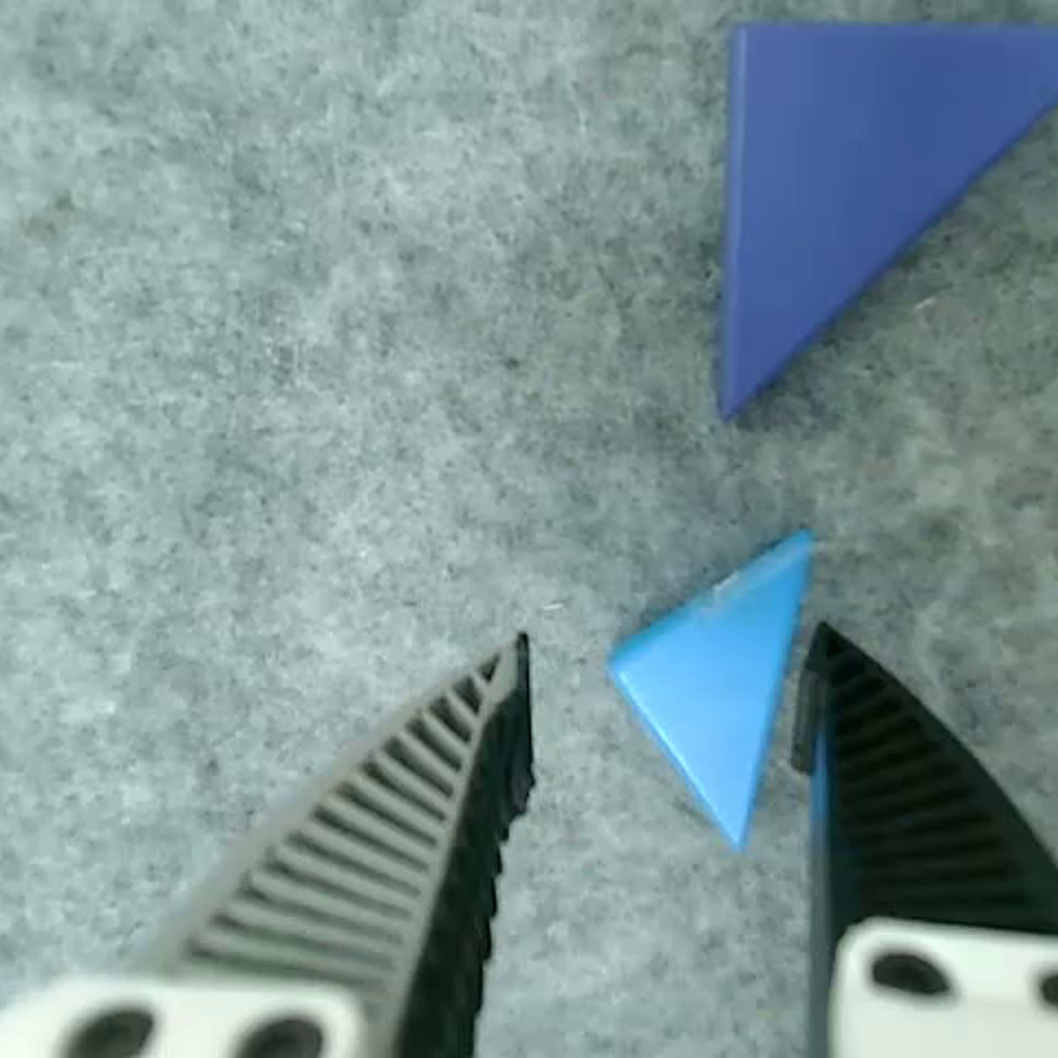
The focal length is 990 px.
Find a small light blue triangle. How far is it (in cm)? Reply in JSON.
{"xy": [717, 673], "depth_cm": 14.1}
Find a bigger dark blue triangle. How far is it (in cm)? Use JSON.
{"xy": [849, 166], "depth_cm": 12.6}
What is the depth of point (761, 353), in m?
0.131
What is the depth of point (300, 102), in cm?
13.5
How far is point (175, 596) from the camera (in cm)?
14.7
